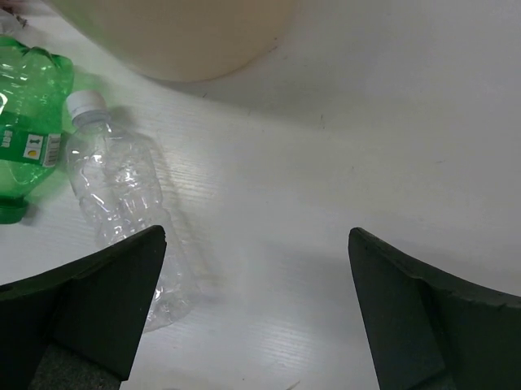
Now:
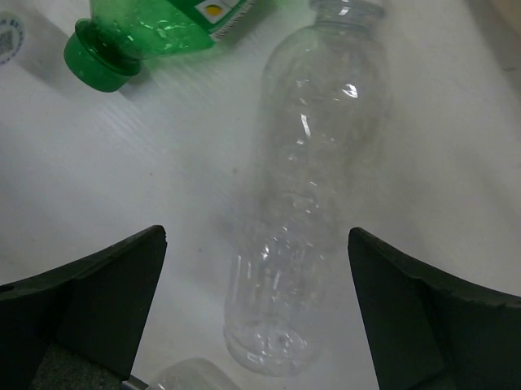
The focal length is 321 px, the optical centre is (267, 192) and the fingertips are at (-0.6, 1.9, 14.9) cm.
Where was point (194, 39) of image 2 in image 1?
[38, 171]
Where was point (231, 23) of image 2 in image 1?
[49, 155]
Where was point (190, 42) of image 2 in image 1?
[38, 174]
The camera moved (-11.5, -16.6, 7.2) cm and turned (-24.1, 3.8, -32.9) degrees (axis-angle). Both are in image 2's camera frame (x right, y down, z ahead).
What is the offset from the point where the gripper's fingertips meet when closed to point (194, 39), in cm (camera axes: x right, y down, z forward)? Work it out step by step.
In image 1: (38, 171)
Lens distortion: small
Without the rotation = (38, 171) rotated by (24.1, -3.8, 32.9) degrees = (53, -153)
Disparity in y = -153 - 39 = -192 px
Pixels from centre = -153 - 192 = -345 px
Depth = (focal length · move down - pixels from centre · move ahead) / disparity = (321 · (-16.6) - (-345) · 7.2) / (-192) = (-5328.6 - (-2484)) / (-192) = -2844.6 / (-192) = 14.8 cm
Right of the camera = (x - centre x) · depth / focal length = (194 - 267) · 14.8 / 321 = -3.4 cm
Down from the camera = (y - centre y) · depth / focal length = (39 - 192) · 14.8 / 321 = -7.1 cm
Offset = (right, down, depth) - fingertips = (-3.4, -7.1, 14.8) - (-0.6, 1.9, 14.9) = (-2.8, -9.0, -0.1) cm
Would the fingertips close on that exact spot? no
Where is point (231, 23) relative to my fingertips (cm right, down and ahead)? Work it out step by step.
In image 1: (49, 155)
Lens distortion: small
Without the rotation = (49, 155) rotated by (24.1, -3.8, 32.9) degrees = (73, -167)
Disparity in y = -167 - 23 = -190 px
Pixels from centre = -167 - 192 = -359 px
Depth = (focal length · move down - pixels from centre · move ahead) / disparity = (321 · (-16.6) - (-359) · 7.2) / (-190) = (-5328.6 - (-2584.8)) / (-190) = -2743.8 / (-190) = 14.4 cm
Right of the camera = (x - centre x) · depth / focal length = (231 - 267) · 14.4 / 321 = -1.6 cm
Down from the camera = (y - centre y) · depth / focal length = (23 - 192) · 14.4 / 321 = -7.6 cm
Offset = (right, down, depth) - fingertips = (-1.6, -7.6, 14.4) - (-0.6, 1.9, 14.9) = (-1.0, -9.5, -0.5) cm
Would the fingertips close on that exact spot? no
